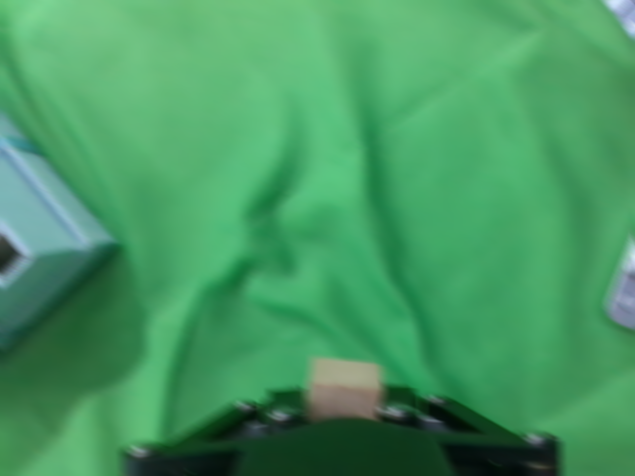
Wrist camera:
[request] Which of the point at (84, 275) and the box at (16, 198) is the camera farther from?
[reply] The farther one is the point at (84, 275).
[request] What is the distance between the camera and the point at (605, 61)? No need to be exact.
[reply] Somewhere near 30cm.
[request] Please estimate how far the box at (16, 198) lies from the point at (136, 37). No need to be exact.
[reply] approx 11cm
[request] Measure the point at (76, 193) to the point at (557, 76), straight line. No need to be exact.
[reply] Straight line: 27cm.
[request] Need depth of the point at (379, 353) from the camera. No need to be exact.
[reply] The depth is 33cm.
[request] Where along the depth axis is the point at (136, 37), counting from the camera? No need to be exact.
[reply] Approximately 34cm.
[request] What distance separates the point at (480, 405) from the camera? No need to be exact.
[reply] Approximately 32cm.
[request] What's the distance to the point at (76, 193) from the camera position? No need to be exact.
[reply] I'd estimate 35cm.
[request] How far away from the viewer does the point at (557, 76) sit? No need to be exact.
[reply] Roughly 31cm from the viewpoint.
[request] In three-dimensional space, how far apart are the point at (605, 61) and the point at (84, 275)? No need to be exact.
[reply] Just about 31cm.
